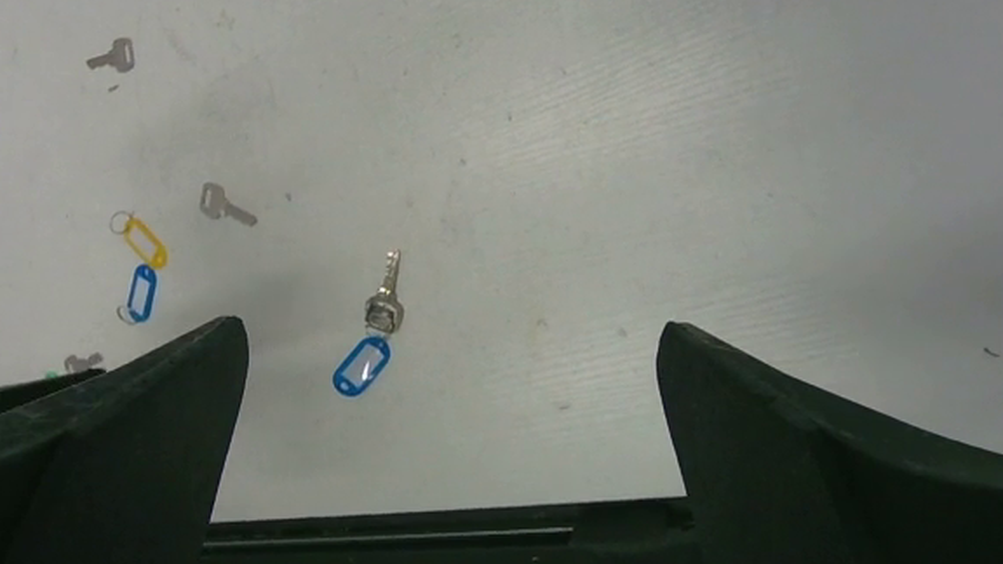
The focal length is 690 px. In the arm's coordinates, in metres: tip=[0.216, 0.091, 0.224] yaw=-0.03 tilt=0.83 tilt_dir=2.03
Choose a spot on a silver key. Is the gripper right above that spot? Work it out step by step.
Silver key: pixel (382, 310)
Where the gripper would land: (659, 220)
Gap right in the picture ≈ -0.167 m
Gap up in the picture ≈ -0.067 m
Picture right, in the arm's axes = (cos(yaw), sin(yaw)) = (cos(-0.03), sin(-0.03)) = (1.000, -0.030)
Picture up, in the arm's axes = (-sin(yaw), cos(yaw)) = (0.030, 1.000)
Move = gap right · picture right + gap up · picture up = -0.167 · (1.000, -0.030) + (-0.067) · (0.030, 1.000) = (-0.169, -0.062) m
Target = tip + move = (0.216, 0.091) + (-0.169, -0.062) = (0.047, 0.029) m
Length of the move = √((-0.169)² + (-0.062)²) = 0.180 m
Lined up (within 0.02 m)? 0.180 ≥ 0.02, so no
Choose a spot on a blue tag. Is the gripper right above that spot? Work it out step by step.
Blue tag: pixel (370, 357)
Where the gripper would land: (659, 220)
Gap right in the picture ≈ -0.178 m
Gap up in the picture ≈ -0.099 m
Picture right, in the arm's axes = (cos(yaw), sin(yaw)) = (cos(-0.03), sin(-0.03)) = (1.000, -0.030)
Picture up, in the arm's axes = (-sin(yaw), cos(yaw)) = (0.030, 1.000)
Move = gap right · picture right + gap up · picture up = -0.178 · (1.000, -0.030) + (-0.099) · (0.030, 1.000) = (-0.181, -0.094) m
Target = tip + move = (0.216, 0.091) + (-0.181, -0.094) = (0.035, -0.003) m
Length of the move = √((-0.181)² + (-0.094)²) = 0.204 m
Lined up (within 0.02 m)? 0.204 ≥ 0.02, so no
